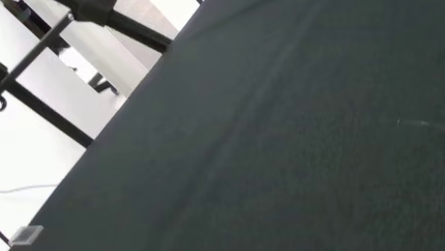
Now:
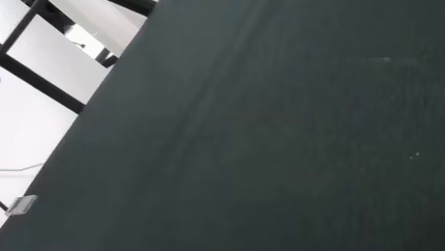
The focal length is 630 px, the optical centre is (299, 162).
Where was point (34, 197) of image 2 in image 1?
[40, 228]
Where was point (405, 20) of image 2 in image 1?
[442, 84]
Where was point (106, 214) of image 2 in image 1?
out of view
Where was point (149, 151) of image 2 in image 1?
[168, 192]
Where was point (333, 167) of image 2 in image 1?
[371, 227]
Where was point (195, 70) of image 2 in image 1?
[216, 112]
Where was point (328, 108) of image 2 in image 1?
[363, 165]
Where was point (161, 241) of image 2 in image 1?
out of view
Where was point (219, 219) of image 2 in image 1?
out of view
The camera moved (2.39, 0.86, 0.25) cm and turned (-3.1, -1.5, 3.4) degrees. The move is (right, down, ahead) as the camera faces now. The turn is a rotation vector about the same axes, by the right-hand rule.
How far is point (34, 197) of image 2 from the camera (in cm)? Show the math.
Same point in image 1: (40, 228)
Lens distortion: small
Corrected for the turn = (40, 228) rotated by (3.1, 1.5, -3.4) degrees = (64, 208)
Parallax in x = 64 - 34 = 30 px
Pixels from centre = 64 - 299 = -235 px
Depth = (focal length * move right - pixels from centre * move ahead) / parallax = (630 * 2.39 - (-235) * 0.25) / 30 = (1505.7 - (-58.75)) / 30 = 1564.45 / 30 = 52.1 cm
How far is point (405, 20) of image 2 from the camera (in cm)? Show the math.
Same point in image 1: (442, 84)
Lens distortion: small
Corrected for the turn = (442, 84) rotated by (3.1, 1.5, -3.4) degrees = (455, 40)
Parallax in x = 455 - 405 = 50 px
Pixels from centre = 455 - 299 = 156 px
Depth = (focal length * move right - pixels from centre * move ahead) / parallax = (630 * 2.39 - 156 * 0.25) / 50 = (1505.7 - 39) / 50 = 1466.7 / 50 = 29.3 cm
